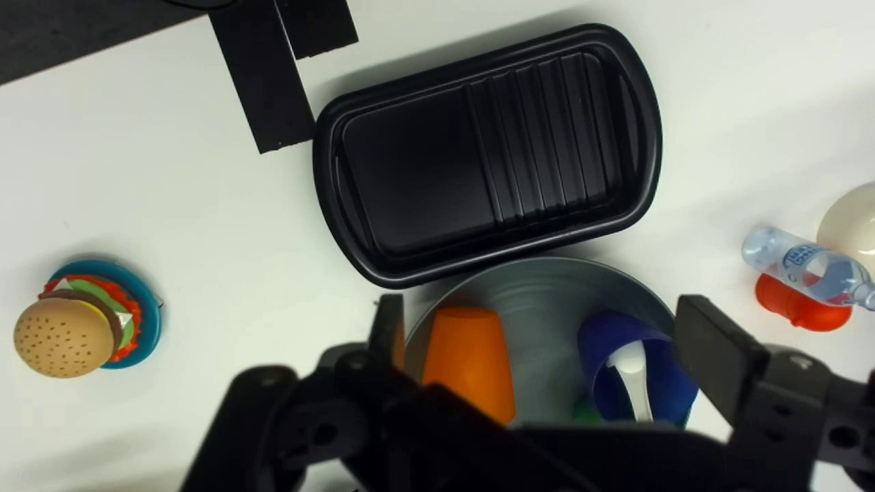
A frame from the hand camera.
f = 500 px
If the blue cup seen at (605, 342) is towed to the right on screen, is it being pulled toward the toy burger?

no

Moving a pointer rightward across the image, is the toy burger reached after the orange cup seen at (471, 363)?

no

Suppose a sheet of paper hides the photo's left half. Would most of the blue cup seen at (605, 342) be hidden?

no

